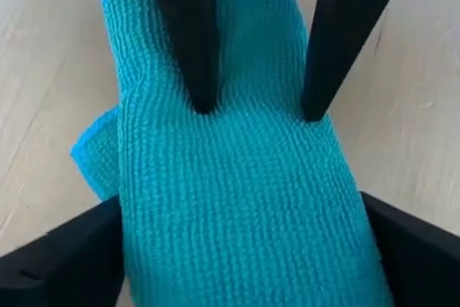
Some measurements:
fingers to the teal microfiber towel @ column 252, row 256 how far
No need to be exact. 3cm in a straight line.
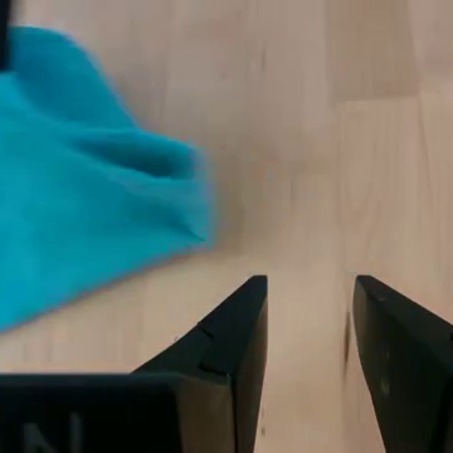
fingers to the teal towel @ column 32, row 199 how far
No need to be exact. 18cm in a straight line.
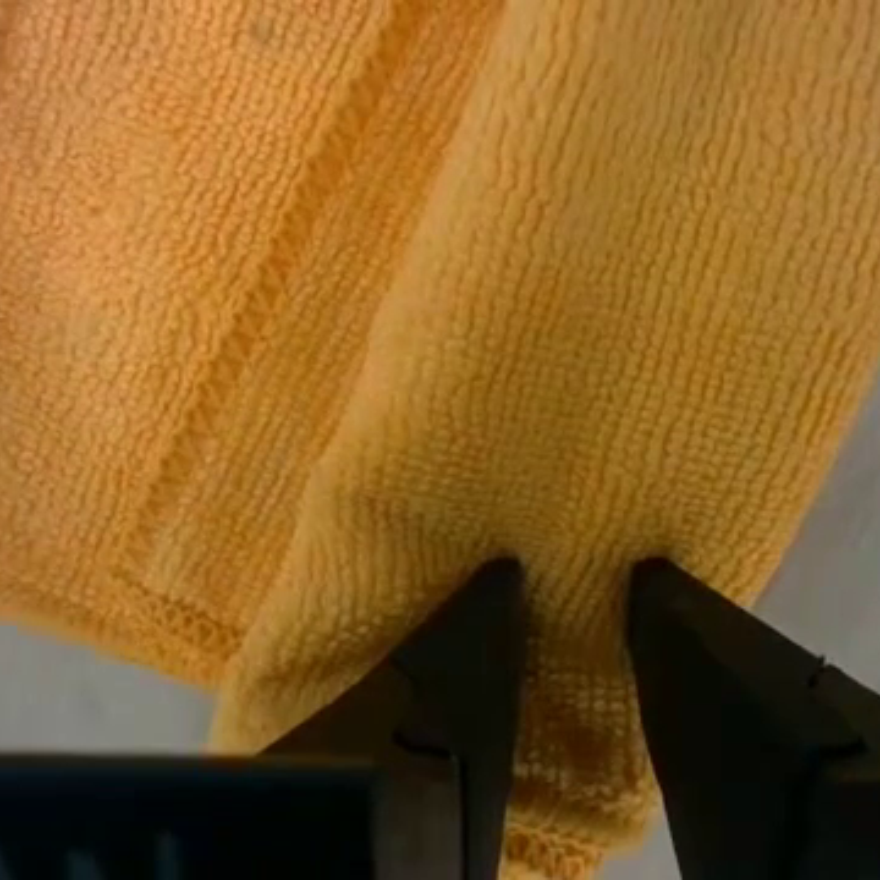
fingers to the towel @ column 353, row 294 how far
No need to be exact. 5cm in a straight line.
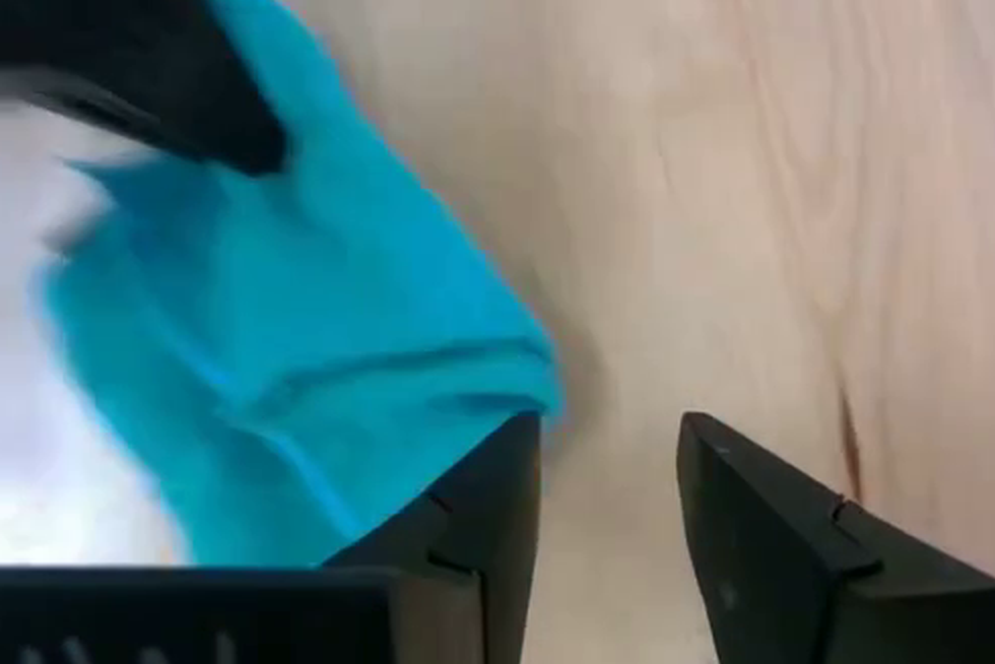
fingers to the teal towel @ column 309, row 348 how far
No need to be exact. 10cm in a straight line.
